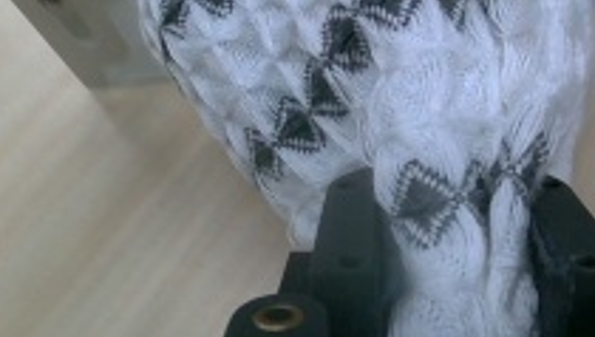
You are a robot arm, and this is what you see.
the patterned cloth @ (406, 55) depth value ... 8.9 cm
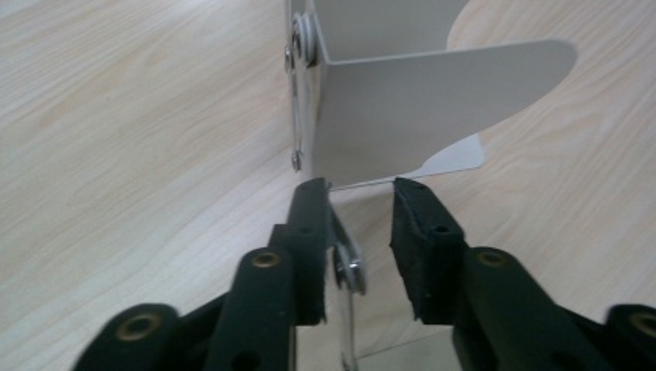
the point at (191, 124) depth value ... 23.9 cm
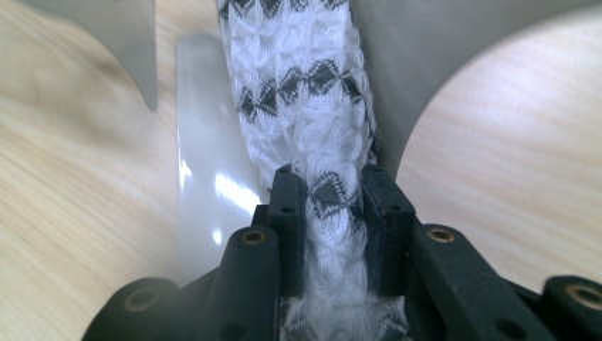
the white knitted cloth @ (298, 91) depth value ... 9.5 cm
